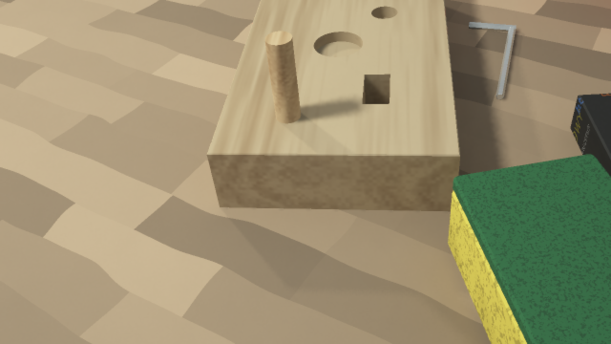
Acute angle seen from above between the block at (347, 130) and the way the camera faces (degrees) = 11
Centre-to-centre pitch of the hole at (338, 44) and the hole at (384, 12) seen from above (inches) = 1.6
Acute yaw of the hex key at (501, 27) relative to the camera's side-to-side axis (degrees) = 72
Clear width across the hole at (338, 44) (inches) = 1.0
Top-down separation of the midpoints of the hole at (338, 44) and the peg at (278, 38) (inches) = 2.6
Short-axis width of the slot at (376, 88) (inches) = 0.5
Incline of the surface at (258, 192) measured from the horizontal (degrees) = 90
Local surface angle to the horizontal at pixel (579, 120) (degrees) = 90
